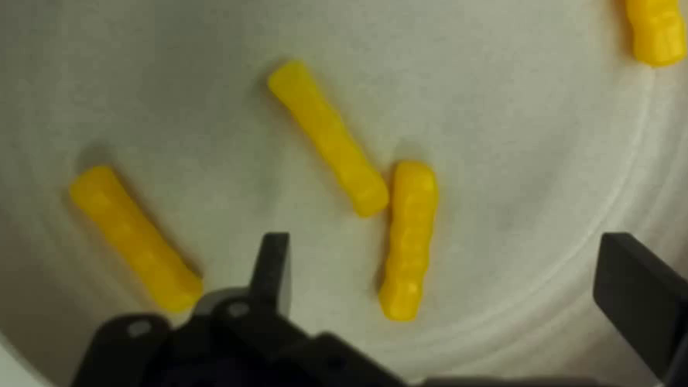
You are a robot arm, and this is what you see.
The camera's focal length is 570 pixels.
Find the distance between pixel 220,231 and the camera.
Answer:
18.5cm
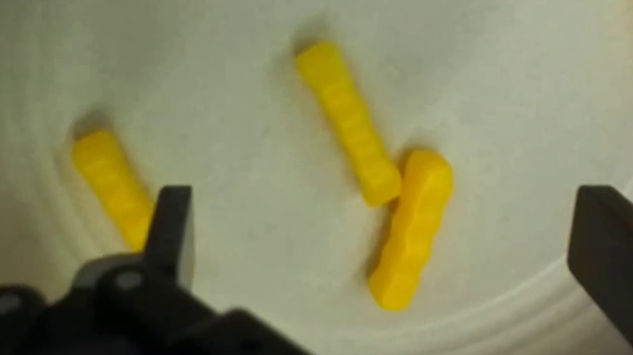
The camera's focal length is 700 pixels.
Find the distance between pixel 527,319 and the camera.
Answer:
25.1cm
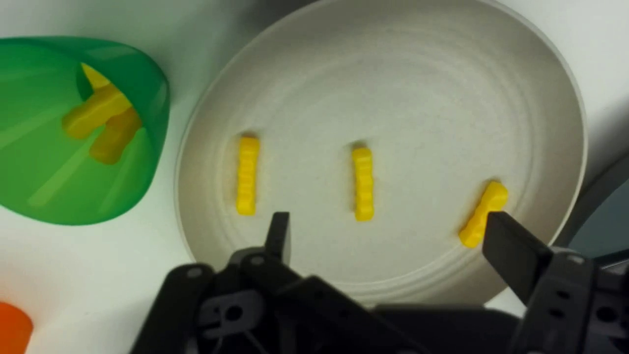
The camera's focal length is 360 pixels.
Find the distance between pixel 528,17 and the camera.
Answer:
20.7cm
